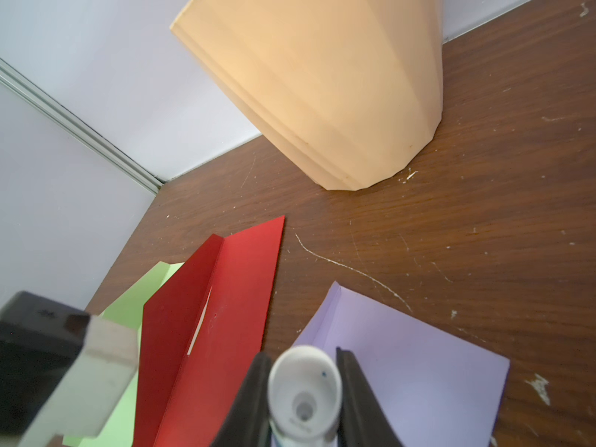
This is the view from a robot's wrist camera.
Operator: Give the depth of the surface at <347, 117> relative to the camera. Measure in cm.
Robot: About 19.6 centimetres
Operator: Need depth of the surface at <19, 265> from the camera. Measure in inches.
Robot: About 19.7 inches
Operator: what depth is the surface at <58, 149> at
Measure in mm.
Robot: About 576 millimetres
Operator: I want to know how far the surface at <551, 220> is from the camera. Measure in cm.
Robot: About 16.3 centimetres
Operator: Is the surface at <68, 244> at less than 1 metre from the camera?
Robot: Yep
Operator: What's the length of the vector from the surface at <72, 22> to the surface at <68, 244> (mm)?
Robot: About 423 millimetres
